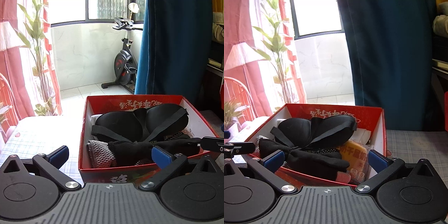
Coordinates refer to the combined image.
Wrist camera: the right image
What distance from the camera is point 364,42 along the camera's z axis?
35.2cm

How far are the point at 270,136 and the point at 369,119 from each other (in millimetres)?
279

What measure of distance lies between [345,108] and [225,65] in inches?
22.82

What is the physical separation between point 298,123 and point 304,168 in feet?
0.50

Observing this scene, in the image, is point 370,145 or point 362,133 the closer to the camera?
point 370,145

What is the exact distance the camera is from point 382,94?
42.5cm

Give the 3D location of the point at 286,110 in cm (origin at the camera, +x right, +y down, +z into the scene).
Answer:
(-16.3, -0.7, 40.5)

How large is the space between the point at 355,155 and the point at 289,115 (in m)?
0.27

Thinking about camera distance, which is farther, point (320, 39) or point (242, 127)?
point (320, 39)

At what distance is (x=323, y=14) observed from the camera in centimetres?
158.7

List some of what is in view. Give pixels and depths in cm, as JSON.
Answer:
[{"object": "black glove", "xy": [318, 158], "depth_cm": 20.0}, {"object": "red cardboard box", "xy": [383, 127], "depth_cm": 26.2}, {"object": "black padded eye mask", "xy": [314, 127], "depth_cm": 31.5}, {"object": "yellow bread packet", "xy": [356, 155], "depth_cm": 24.4}]

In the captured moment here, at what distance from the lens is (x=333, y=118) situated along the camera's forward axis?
291mm

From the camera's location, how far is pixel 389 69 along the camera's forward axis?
36.8cm

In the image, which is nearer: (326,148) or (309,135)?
(326,148)

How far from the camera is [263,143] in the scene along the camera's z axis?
0.24 metres

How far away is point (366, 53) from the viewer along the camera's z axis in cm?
37.1

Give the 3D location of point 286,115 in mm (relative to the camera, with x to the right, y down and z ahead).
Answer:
(-161, 10, 402)

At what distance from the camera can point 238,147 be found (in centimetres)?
14.7
